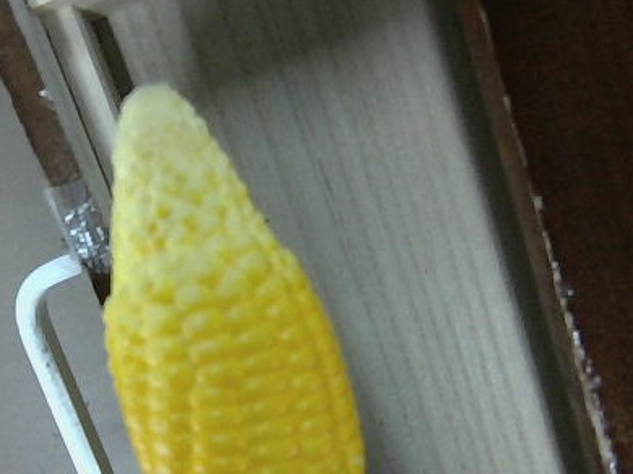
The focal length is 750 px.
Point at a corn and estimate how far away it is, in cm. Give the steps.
Location: (231, 383)
Endpoints: (122, 404), (335, 342)
Apparent span = √((335 - 122)² + (404 - 342)²) = 222 px
Actual span ≈ 4.1 cm
Depth = focal length × actual span / apparent span = 750 × 4.1 / 222 = 13.9 cm
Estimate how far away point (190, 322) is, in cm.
12.9
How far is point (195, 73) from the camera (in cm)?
25.8
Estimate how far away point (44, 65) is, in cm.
19.8
